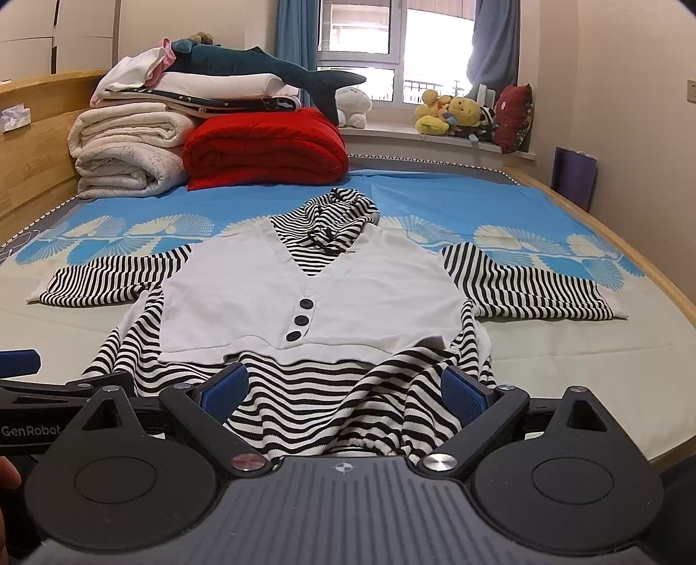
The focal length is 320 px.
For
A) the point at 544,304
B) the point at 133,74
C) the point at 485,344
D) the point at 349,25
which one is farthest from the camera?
the point at 349,25

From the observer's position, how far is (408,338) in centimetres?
41.4

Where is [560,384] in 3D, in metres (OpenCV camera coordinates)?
(0.279, 0.120, 0.343)

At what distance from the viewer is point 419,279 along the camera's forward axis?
1.816ft

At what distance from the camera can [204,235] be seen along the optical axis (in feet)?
2.28

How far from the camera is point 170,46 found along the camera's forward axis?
0.87m

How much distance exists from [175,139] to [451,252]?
0.99 meters

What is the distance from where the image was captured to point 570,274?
0.59 meters

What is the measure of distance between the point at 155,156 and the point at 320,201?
64.0 cm

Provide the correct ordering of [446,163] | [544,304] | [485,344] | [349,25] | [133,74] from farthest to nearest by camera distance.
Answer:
1. [349,25]
2. [446,163]
3. [133,74]
4. [544,304]
5. [485,344]

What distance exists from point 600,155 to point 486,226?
96.5 centimetres

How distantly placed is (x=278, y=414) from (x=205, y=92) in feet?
3.71

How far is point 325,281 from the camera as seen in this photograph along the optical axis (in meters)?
0.54

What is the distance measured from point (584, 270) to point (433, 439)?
0.62 metres

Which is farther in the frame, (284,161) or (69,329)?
(284,161)

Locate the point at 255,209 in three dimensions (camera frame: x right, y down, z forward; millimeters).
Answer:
(-243, -226, 841)

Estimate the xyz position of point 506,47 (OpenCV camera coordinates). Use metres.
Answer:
(1.032, -1.569, 1.443)

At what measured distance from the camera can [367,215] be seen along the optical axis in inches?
30.97

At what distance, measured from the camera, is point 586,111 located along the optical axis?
107.5cm

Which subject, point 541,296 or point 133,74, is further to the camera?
point 133,74

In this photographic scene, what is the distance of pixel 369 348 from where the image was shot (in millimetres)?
397

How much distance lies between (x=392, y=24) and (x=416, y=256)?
2112 millimetres

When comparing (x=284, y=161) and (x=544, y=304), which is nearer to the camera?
(x=544, y=304)
